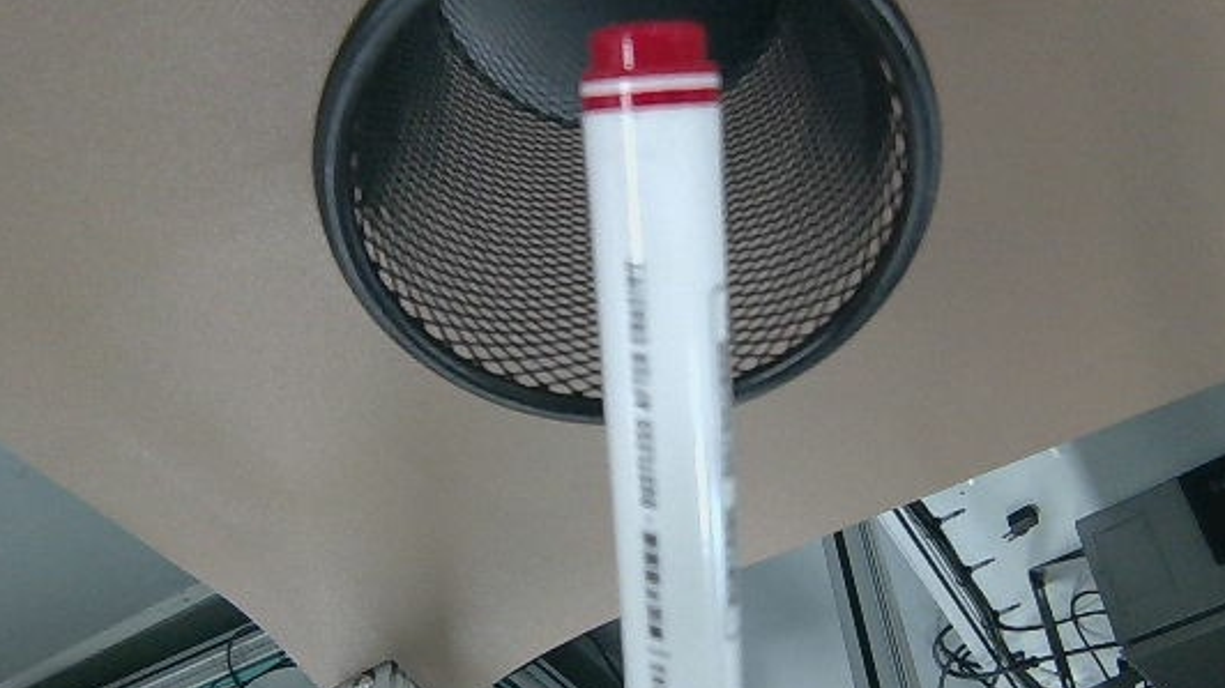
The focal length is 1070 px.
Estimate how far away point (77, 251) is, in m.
0.286
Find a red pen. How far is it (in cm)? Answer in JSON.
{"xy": [666, 454], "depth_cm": 10.9}
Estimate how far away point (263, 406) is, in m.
0.325
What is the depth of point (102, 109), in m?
0.258
